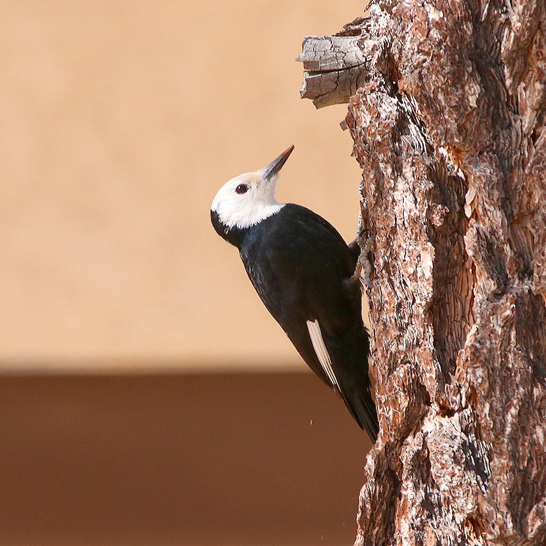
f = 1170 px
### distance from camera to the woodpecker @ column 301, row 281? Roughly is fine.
0.83 m

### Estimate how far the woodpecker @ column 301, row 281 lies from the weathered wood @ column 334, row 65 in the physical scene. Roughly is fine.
0.19 m

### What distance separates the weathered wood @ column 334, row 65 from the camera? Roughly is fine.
0.69 m

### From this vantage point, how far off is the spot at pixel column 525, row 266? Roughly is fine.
0.59 m

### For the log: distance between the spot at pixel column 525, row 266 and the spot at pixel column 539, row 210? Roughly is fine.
0.03 m

